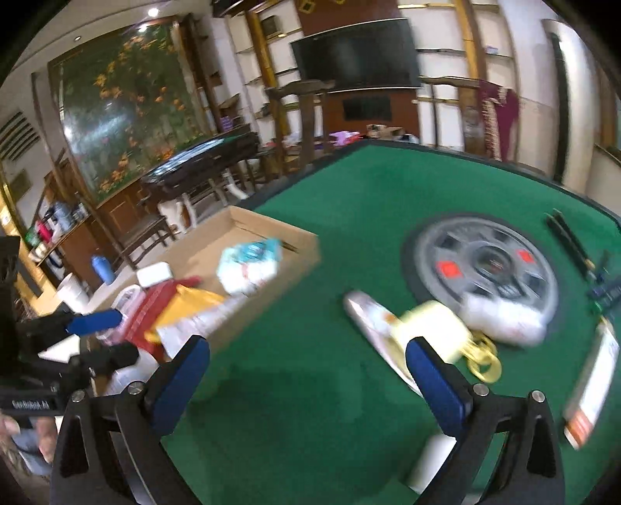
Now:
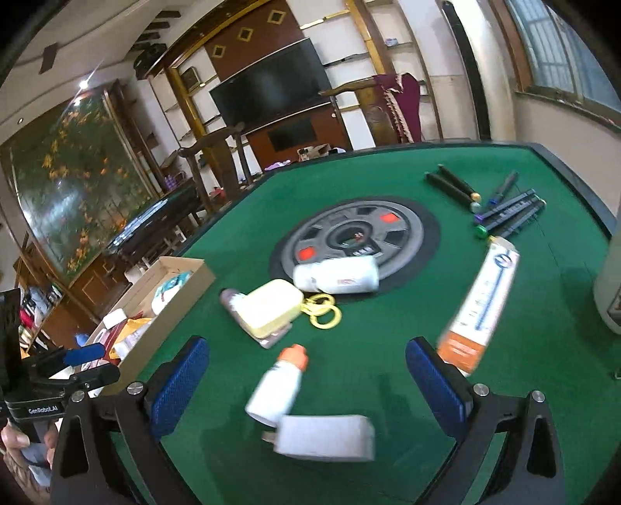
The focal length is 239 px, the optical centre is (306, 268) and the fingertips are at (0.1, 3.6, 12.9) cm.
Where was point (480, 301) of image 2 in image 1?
[597, 385]
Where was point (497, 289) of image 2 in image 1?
[606, 377]
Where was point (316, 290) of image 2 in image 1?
[479, 329]
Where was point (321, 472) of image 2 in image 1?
out of view
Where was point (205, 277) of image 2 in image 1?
[308, 258]
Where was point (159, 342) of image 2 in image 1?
[232, 337]
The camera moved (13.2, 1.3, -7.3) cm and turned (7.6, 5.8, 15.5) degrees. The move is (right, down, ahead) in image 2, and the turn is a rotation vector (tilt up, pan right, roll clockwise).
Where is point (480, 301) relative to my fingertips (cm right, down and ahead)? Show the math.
Same point in image 1: (597, 385)
Lens distortion: too large to triangulate
Estimated depth ≈ 14.8 cm
Right of the camera ≈ 13.4 cm
Down from the camera ≈ 2.6 cm
Offset = (right, down, depth) - fingertips = (13.4, 2.6, 14.8) - (0.1, 3.6, 12.9) = (13.3, -1.0, 1.9) cm
Between the fingers? no
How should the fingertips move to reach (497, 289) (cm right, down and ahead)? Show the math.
Same point in image 1: (606, 377)
Lens distortion: too large to triangulate
Estimated depth ≈ 14.7 cm
Right of the camera ≈ 15.4 cm
Down from the camera ≈ 1.7 cm
Offset = (right, down, depth) - fingertips = (15.4, 1.7, 14.7) - (0.1, 3.6, 12.9) = (15.3, -1.9, 1.8) cm
Between the fingers? no
